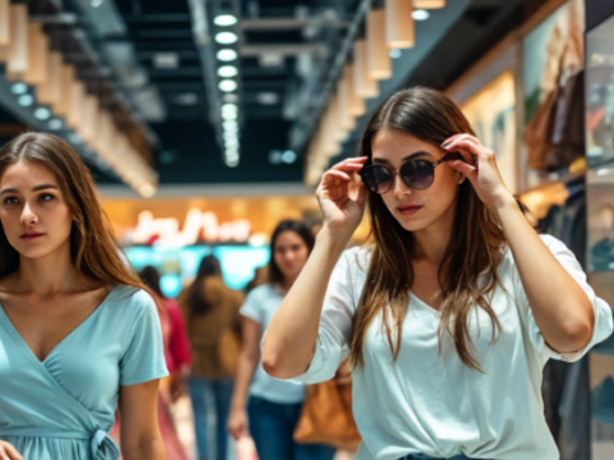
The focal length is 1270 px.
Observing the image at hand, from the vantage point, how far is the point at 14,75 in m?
8.14

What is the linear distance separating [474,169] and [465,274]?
0.18m

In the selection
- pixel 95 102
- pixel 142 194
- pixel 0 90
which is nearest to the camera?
pixel 0 90

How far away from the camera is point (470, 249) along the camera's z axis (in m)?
2.17

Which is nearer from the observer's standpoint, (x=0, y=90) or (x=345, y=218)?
(x=345, y=218)

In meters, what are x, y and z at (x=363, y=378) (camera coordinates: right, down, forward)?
(0.09, 0.25, 2.13)

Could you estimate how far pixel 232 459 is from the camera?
1138 cm

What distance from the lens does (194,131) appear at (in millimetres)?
19924

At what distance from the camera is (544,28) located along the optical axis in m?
6.24

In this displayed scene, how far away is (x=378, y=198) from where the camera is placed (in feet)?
7.41

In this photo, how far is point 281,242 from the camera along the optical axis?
18.1 ft

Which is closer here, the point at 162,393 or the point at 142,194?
the point at 162,393

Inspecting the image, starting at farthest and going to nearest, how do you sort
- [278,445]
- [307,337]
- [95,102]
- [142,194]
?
[142,194]
[95,102]
[278,445]
[307,337]

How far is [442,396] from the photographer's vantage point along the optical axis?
2052 mm

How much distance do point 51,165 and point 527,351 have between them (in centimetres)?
91

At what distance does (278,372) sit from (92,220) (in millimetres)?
502

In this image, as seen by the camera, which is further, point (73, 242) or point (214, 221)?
point (214, 221)

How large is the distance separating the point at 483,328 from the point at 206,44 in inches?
361

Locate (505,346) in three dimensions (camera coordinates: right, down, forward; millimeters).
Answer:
(317, 188, 2072)

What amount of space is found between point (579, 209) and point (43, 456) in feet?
11.7

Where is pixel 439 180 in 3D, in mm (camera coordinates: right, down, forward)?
(217, -81, 2132)

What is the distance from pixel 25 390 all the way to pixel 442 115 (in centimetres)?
86

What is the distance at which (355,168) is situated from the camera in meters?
2.19
